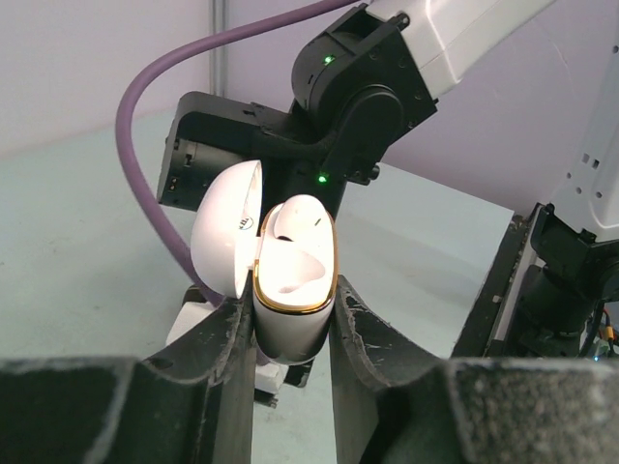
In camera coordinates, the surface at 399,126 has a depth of 9.0 inches.
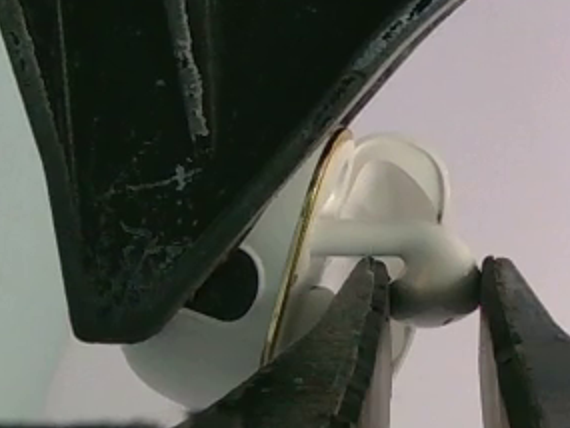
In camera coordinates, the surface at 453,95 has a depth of 33.5 inches.
